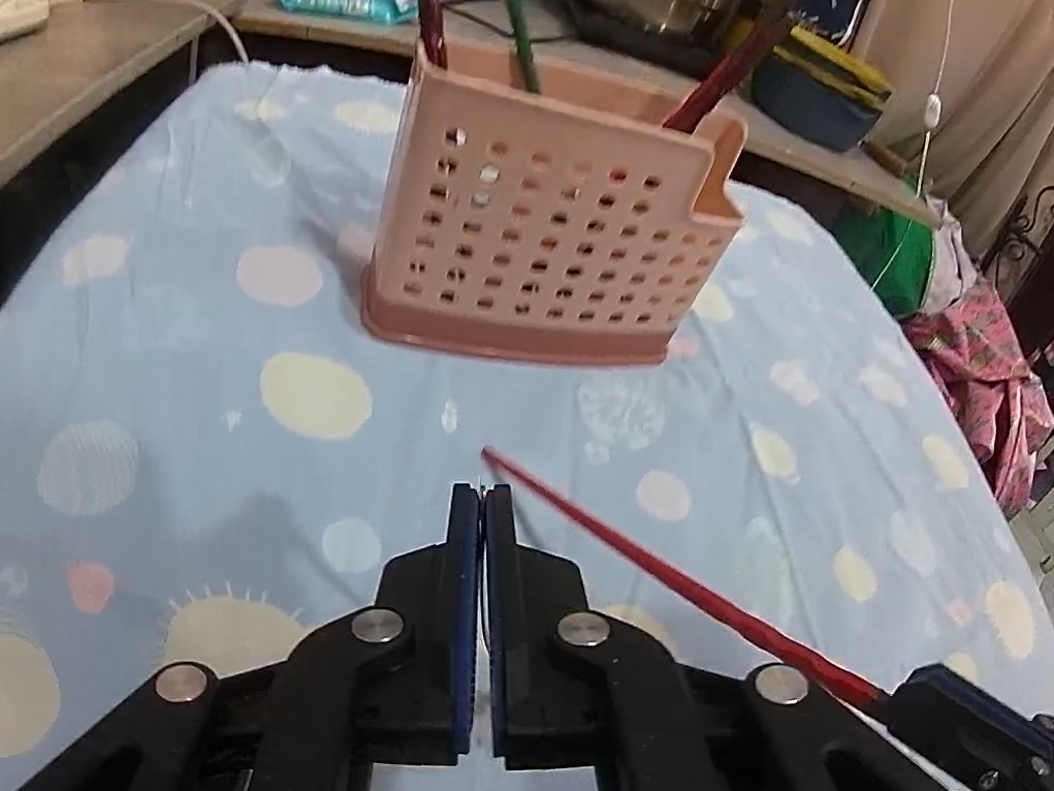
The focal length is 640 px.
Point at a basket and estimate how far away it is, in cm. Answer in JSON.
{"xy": [552, 226], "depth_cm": 29.3}
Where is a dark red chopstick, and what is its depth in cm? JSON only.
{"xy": [770, 26], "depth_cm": 25.7}
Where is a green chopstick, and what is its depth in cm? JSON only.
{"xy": [523, 54], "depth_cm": 28.7}
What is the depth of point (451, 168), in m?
0.272
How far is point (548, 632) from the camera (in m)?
0.080
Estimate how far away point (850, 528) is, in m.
0.313
